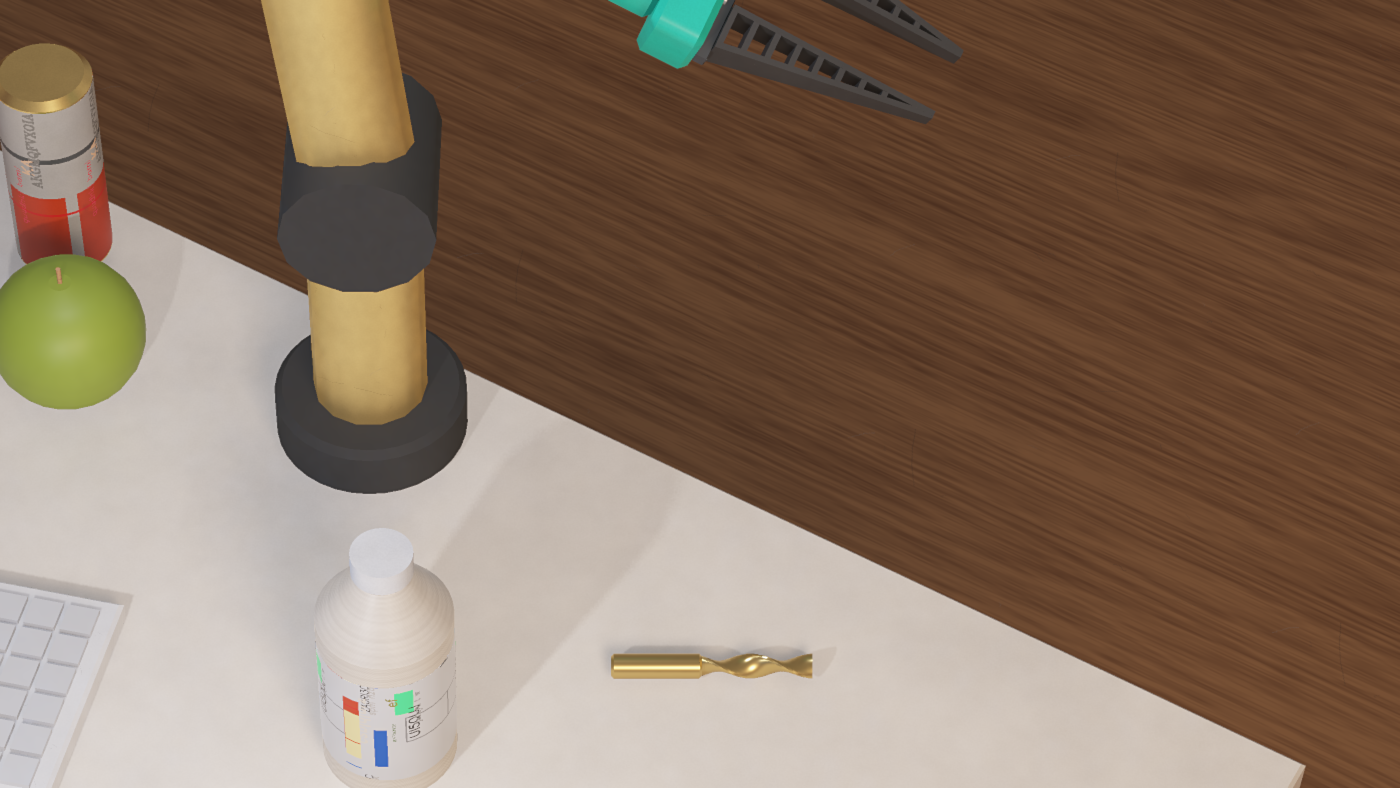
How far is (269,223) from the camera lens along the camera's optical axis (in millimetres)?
3181

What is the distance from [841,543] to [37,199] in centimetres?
113.7

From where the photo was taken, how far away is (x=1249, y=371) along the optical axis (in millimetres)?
3107

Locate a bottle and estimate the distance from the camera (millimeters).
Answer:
(386, 667), 1706 millimeters

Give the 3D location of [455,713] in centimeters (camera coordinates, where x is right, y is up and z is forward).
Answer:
(-12.0, -15.7, 178.1)

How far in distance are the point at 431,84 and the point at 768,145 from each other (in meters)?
0.315

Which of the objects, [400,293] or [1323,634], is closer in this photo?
[400,293]

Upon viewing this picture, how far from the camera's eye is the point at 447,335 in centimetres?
310.1

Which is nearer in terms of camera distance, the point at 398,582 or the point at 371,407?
the point at 398,582

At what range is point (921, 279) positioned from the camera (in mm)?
3165

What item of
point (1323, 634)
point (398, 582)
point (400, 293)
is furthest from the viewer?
point (1323, 634)

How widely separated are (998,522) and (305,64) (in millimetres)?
1377

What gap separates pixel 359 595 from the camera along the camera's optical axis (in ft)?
5.577

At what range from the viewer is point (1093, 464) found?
303.2 centimetres

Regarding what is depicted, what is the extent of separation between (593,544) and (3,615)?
305 millimetres

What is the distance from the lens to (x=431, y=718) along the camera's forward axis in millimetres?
1750

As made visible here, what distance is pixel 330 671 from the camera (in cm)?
172.5

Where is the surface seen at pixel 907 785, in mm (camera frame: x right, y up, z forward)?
(103, -195, 1801)
